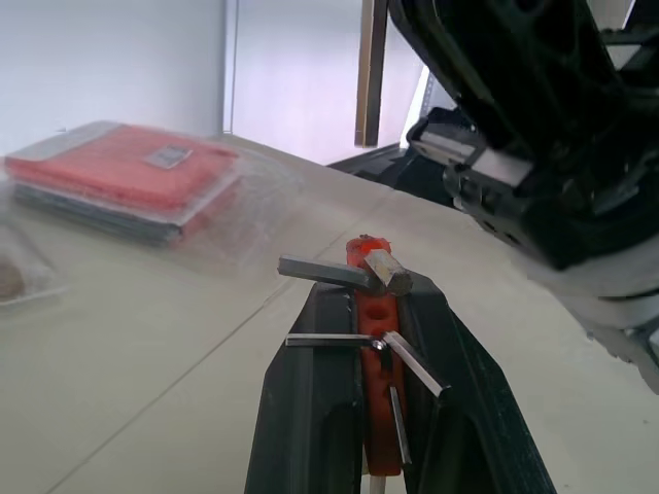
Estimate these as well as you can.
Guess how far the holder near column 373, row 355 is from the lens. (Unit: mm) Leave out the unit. 66
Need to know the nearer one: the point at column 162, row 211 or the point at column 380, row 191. point at column 162, row 211
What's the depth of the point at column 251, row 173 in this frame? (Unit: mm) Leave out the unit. 584
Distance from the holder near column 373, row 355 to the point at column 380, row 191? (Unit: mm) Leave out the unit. 713
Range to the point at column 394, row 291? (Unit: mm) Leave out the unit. 76
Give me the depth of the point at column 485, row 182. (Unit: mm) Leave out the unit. 95
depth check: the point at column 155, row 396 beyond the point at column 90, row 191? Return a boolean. false
